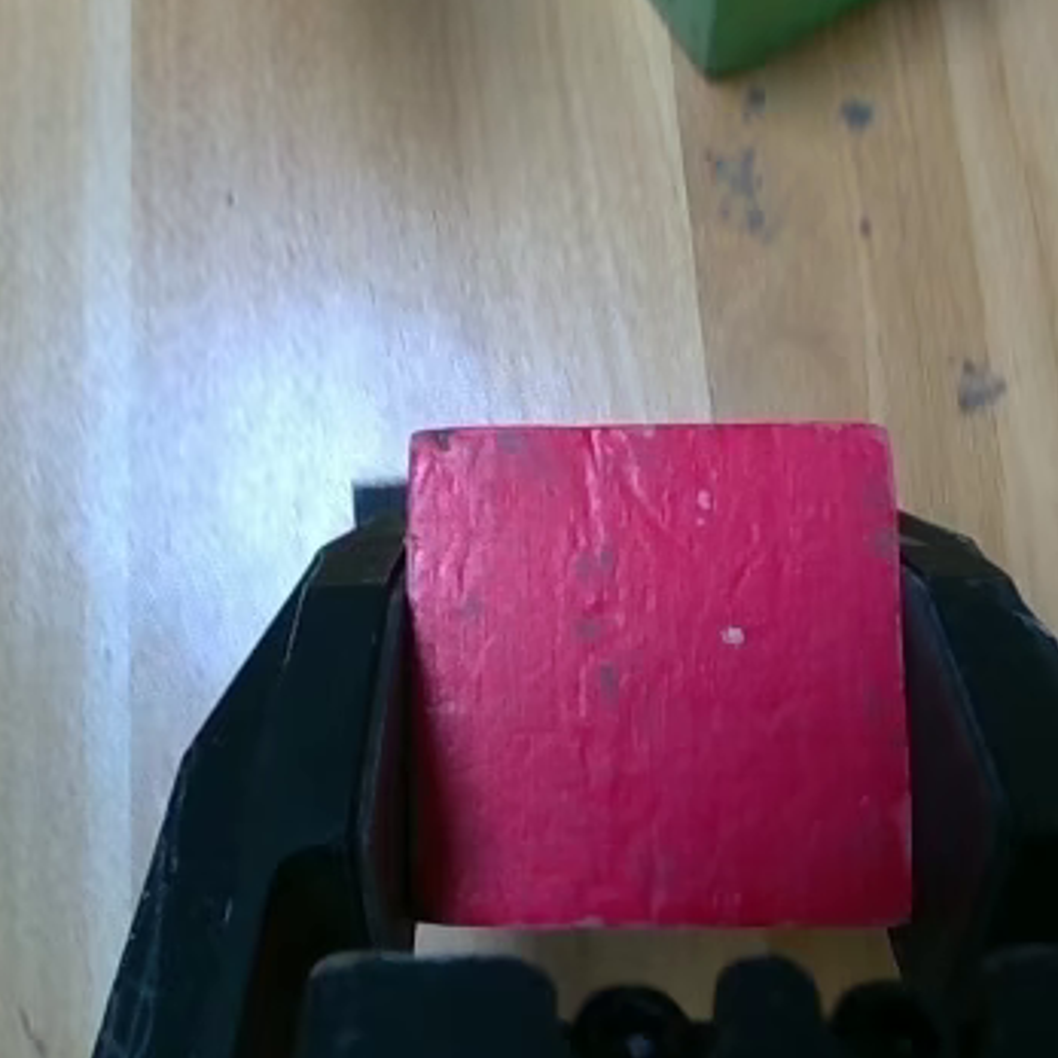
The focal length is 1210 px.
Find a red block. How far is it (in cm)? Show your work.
Location: (660, 718)
Endpoints: (656, 429), (663, 923)
Span in pixels = sqrt((663 - 656)**2 + (923 - 429)**2) = 494 px
Actual span ~ 4.2 cm
Distance = focal length * actual span / span in pixels = 1210 * 4.2 / 494 = 10.3 cm
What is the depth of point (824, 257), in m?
0.16
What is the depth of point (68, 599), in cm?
16.1
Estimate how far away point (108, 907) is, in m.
0.15
